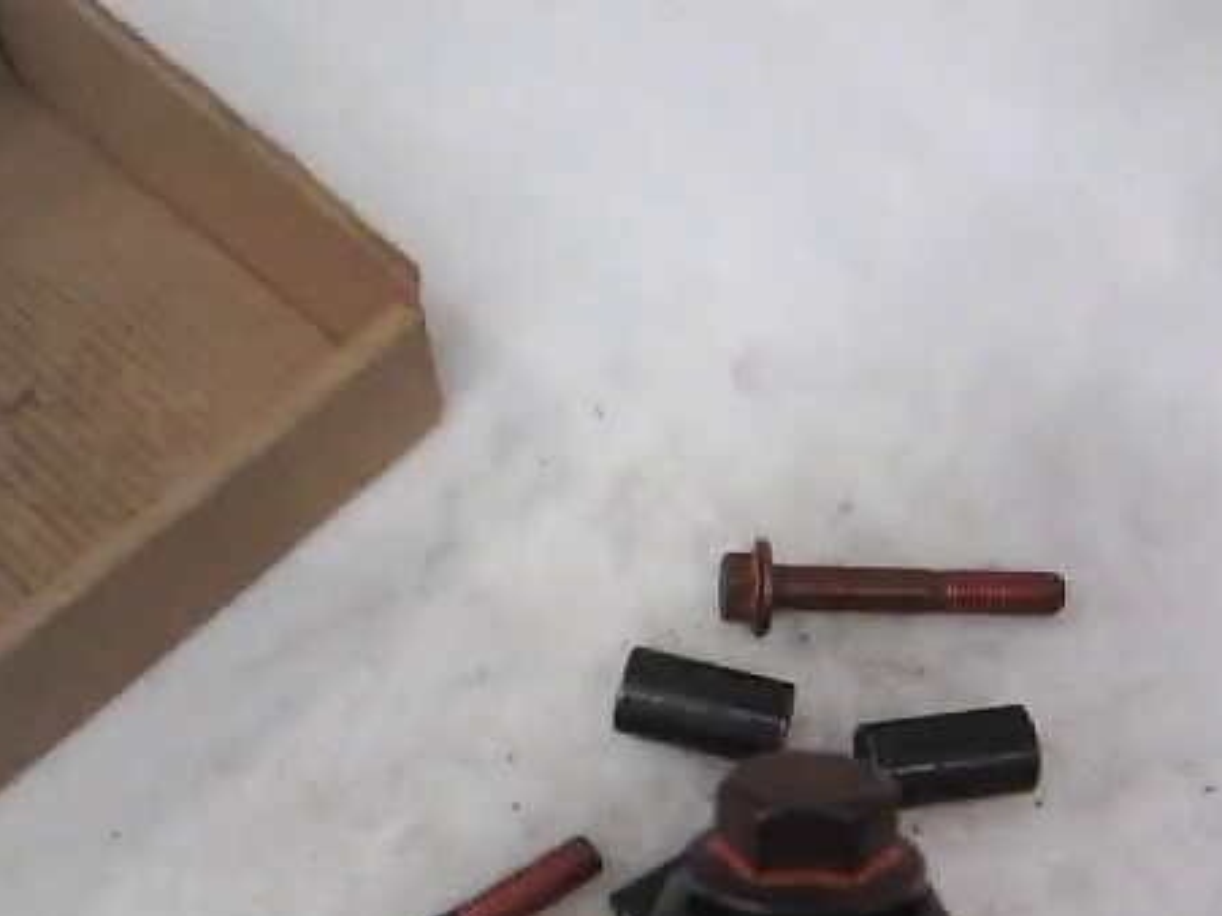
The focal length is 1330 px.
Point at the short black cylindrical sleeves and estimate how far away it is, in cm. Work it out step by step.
Pixel: (700, 703)
Edge pixels: (618, 687), (789, 727)
Span in pixels = √((789 − 618)² + (727 − 687)²) = 176 px
Physical span ≈ 3.6 cm
Depth = focal length × physical span / span in pixels = 1330 × 3.6 / 176 = 27.2 cm
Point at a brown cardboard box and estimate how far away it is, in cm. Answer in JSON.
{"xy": [177, 581], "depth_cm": 26.1}
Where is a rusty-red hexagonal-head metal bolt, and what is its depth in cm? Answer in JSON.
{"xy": [806, 814], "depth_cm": 10.4}
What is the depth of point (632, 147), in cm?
37.0
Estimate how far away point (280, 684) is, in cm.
28.3
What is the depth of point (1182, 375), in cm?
35.1
